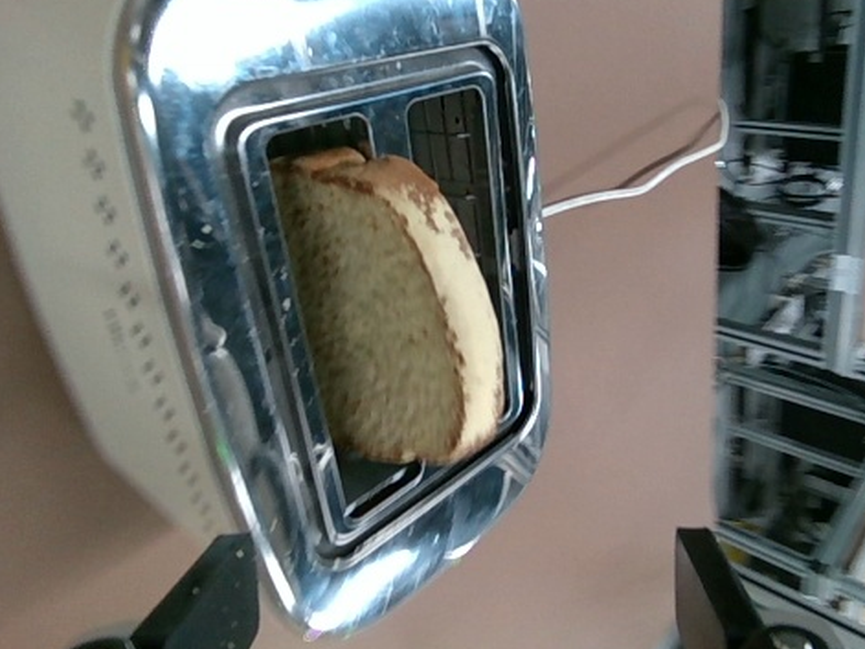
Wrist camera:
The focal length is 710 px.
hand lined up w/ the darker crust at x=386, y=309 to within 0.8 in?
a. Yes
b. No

b

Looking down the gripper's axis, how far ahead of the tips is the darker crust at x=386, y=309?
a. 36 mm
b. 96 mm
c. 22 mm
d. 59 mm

d

